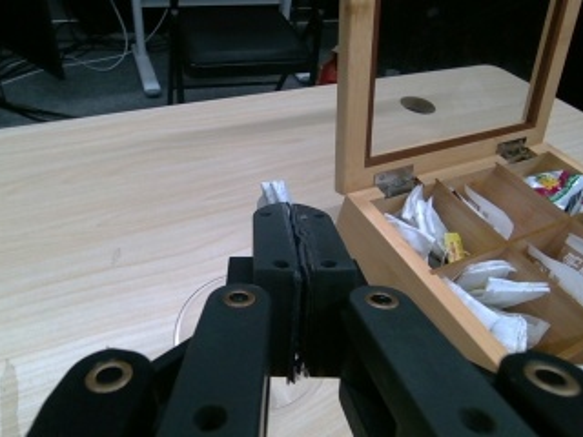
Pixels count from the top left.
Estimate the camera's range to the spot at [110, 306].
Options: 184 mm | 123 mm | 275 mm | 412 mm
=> 275 mm
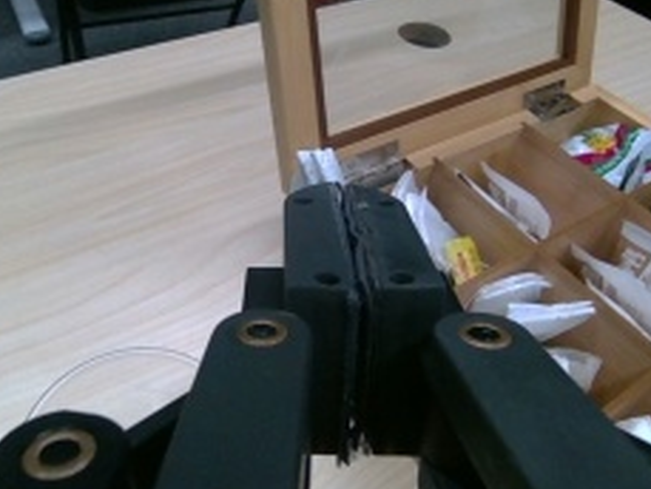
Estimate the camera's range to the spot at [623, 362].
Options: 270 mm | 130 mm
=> 270 mm
